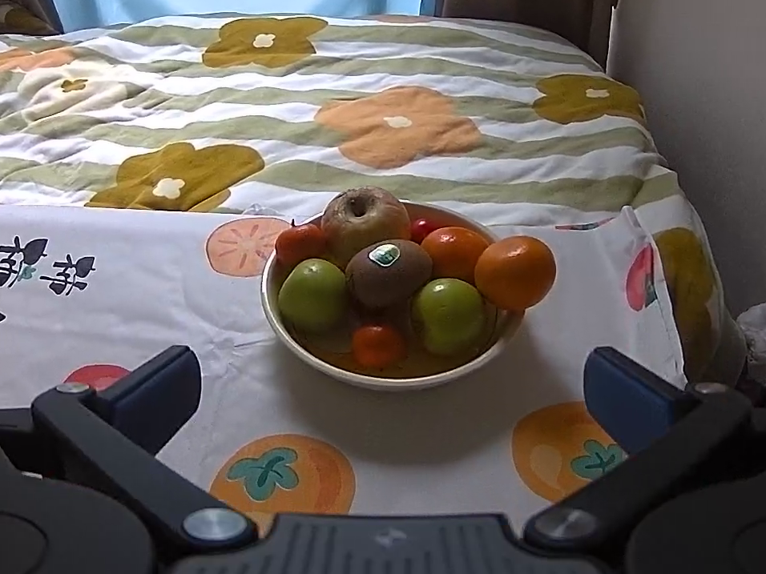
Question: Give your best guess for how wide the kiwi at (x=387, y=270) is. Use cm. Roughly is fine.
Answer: 6

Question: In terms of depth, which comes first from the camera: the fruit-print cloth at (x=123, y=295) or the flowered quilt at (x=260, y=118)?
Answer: fruit-print cloth

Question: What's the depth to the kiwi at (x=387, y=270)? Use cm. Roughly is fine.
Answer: 41

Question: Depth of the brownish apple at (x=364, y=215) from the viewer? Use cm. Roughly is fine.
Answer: 47

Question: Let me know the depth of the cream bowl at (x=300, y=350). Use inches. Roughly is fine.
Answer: 15

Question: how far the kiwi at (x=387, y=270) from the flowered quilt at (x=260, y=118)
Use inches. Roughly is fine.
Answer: 28

